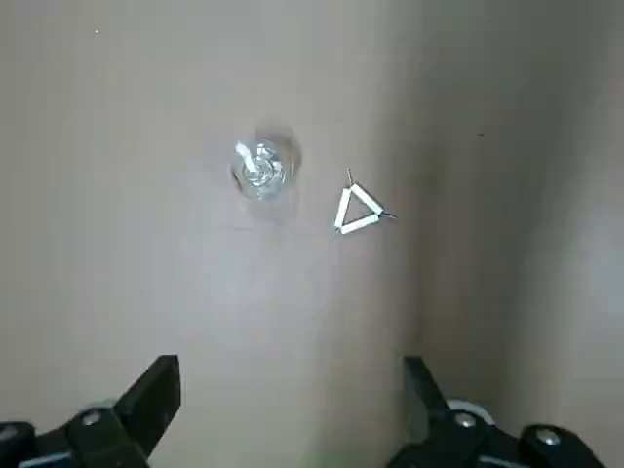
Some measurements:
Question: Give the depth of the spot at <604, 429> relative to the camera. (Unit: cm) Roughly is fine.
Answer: I'd estimate 61 cm.

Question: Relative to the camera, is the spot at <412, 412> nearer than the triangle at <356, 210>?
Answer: Yep

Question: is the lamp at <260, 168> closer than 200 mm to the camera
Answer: Nope

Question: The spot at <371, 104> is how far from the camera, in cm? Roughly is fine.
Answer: The depth is 51 cm.

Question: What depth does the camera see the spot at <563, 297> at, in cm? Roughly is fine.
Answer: Its depth is about 56 cm.

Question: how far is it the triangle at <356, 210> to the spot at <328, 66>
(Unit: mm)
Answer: My estimate is 198 mm.

